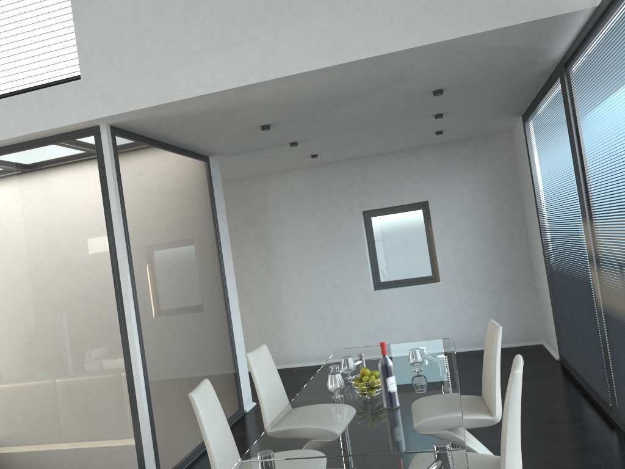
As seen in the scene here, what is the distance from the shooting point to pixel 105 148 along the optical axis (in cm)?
395

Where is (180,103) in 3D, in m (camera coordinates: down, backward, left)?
(-0.90, -3.73, 0.91)

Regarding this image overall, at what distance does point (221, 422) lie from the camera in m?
2.82

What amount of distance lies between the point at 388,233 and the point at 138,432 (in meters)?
4.44

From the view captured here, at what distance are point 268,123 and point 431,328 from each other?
12.5ft

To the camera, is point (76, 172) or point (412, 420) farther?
point (76, 172)

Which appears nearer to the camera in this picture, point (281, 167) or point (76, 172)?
point (76, 172)

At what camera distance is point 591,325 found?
427 cm

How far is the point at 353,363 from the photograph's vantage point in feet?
11.2

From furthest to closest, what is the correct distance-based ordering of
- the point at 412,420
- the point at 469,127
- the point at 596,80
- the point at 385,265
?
the point at 385,265
the point at 469,127
the point at 596,80
the point at 412,420

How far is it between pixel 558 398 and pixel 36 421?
14.0 feet

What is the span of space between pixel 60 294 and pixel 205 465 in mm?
1752

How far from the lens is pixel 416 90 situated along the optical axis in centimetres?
426

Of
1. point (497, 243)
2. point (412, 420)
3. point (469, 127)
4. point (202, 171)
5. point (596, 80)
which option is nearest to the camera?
point (412, 420)

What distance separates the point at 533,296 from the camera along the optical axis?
679 centimetres

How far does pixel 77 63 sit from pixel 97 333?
6.57ft

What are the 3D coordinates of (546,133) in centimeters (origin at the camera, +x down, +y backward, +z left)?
(-92, -492, -213)

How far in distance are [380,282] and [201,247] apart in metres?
3.05

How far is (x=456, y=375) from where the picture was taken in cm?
312

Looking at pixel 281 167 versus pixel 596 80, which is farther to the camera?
pixel 281 167

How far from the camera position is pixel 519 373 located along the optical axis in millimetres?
2233

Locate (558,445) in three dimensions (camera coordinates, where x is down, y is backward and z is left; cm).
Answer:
(145, -372, -169)

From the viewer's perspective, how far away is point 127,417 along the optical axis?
12.9 feet
